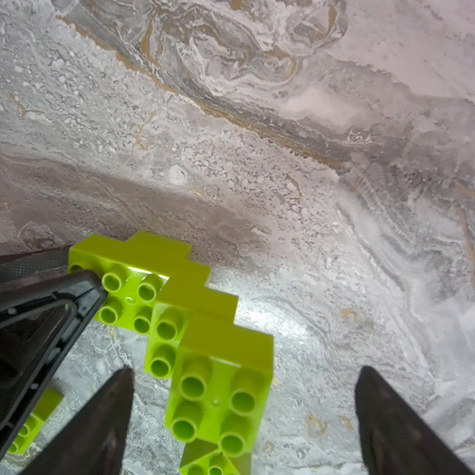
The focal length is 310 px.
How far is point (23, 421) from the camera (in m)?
0.131
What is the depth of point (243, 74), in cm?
15.6
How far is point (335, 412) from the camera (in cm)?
19.1
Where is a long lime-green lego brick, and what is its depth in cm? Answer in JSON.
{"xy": [210, 471], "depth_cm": 17.8}
